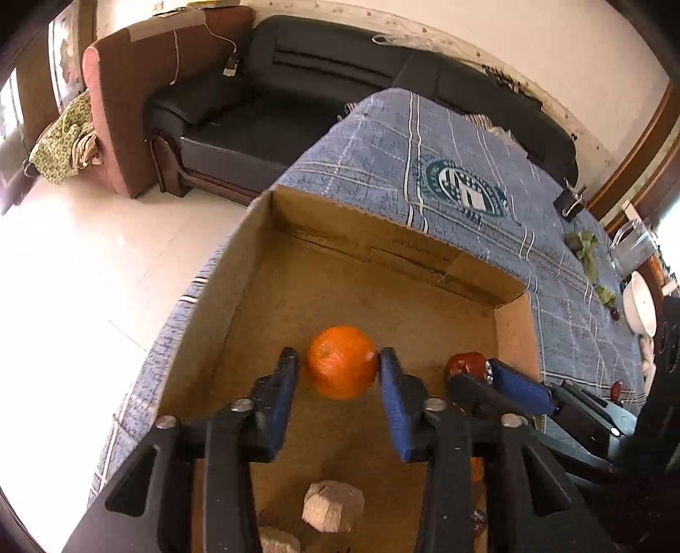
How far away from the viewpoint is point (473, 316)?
7.19 inches

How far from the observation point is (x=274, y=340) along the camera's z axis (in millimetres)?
136

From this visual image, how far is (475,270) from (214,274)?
165 millimetres

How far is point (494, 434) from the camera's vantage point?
63mm

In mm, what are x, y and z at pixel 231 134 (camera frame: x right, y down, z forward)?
(-416, -592, 831)

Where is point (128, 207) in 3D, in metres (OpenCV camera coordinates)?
(-1.117, -0.418, 1.005)

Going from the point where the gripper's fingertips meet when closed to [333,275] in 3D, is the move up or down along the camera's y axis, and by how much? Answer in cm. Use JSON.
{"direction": "up", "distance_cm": 4.2}

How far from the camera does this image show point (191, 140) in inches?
31.12

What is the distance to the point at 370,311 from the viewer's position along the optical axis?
160mm

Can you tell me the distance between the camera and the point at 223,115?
35.07 inches

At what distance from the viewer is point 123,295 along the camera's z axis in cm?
82.3

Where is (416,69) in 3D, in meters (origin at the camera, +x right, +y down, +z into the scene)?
(0.342, -0.955, 0.818)

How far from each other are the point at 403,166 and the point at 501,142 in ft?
1.311

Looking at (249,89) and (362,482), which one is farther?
(249,89)

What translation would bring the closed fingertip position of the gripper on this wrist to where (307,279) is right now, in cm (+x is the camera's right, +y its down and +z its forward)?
(-1.9, -3.9, 2.8)

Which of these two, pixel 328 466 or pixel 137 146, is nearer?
pixel 328 466

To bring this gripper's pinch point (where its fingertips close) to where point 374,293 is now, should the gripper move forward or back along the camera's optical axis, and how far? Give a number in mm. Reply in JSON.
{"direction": "forward", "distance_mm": 36}

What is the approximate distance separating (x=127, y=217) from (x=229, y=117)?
0.724m

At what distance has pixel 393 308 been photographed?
165 millimetres

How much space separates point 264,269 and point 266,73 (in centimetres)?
133.2

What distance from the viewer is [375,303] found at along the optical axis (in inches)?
6.44

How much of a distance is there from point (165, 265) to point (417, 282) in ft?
3.596

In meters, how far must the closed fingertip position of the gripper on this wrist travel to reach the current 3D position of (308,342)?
0.020

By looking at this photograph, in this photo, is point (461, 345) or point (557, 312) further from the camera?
point (557, 312)

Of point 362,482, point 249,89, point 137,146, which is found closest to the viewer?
point 362,482

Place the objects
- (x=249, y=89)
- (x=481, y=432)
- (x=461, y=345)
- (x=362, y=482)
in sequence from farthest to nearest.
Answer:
(x=249, y=89)
(x=461, y=345)
(x=362, y=482)
(x=481, y=432)

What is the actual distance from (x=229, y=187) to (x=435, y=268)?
102.9 centimetres
